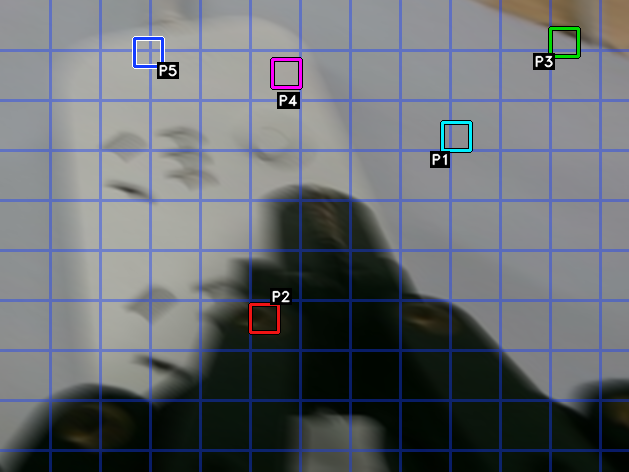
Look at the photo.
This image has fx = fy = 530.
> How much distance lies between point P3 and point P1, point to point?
I get 0.075 m.
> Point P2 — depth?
The depth is 0.074 m.
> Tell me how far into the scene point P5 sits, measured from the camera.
Point P5 sits about 0.139 m away.
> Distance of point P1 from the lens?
The camera is 0.180 m from point P1.
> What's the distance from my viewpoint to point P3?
It's roughly 0.213 m from the lens.
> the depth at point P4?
About 0.141 m.
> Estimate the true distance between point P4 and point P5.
Roughly 0.038 m in a straight line.
